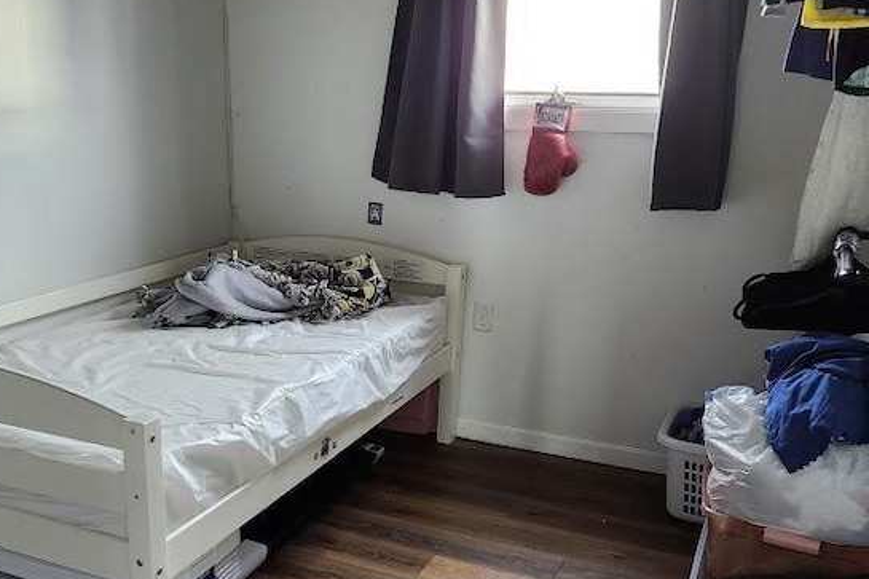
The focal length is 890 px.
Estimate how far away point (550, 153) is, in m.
2.96
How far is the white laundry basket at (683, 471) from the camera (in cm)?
279.4
